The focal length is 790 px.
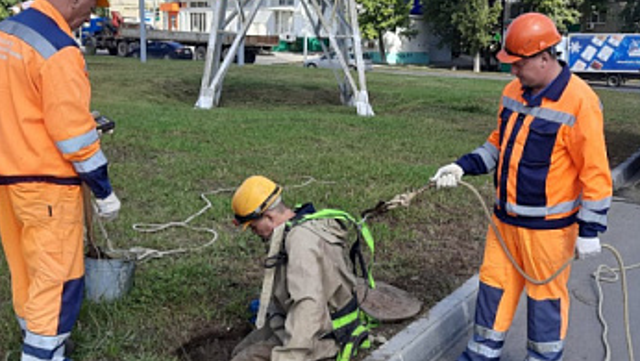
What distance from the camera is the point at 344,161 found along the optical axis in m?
9.42

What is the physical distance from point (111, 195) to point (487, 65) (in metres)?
51.5

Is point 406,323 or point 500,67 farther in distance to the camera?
point 500,67

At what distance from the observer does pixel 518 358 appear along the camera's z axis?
177 inches

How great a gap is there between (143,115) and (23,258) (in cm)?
974

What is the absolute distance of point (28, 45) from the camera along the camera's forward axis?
3.38 m

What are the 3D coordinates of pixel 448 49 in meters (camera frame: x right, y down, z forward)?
(9.66, -9.86, 58.94)

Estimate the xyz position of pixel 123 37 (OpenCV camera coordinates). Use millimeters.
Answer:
(-9351, -6779, 38084)

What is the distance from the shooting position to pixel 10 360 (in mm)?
3918

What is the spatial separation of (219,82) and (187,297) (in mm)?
11144

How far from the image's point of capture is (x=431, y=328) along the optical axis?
451cm

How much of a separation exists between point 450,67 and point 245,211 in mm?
53359

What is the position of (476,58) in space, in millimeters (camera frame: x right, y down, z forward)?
(9925, -7745, 49745)

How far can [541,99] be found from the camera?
3.77 metres

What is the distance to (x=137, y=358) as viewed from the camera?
3.95 metres

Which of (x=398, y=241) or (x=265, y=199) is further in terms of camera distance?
(x=398, y=241)

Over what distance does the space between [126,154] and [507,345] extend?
613 cm

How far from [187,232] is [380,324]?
7.30ft

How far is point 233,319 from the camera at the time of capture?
15.1 ft

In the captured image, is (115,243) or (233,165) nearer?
(115,243)

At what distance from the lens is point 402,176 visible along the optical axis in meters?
8.61

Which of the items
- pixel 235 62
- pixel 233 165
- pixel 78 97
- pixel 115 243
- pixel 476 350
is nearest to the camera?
pixel 78 97

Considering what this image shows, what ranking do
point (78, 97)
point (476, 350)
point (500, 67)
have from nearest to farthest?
point (78, 97) → point (476, 350) → point (500, 67)
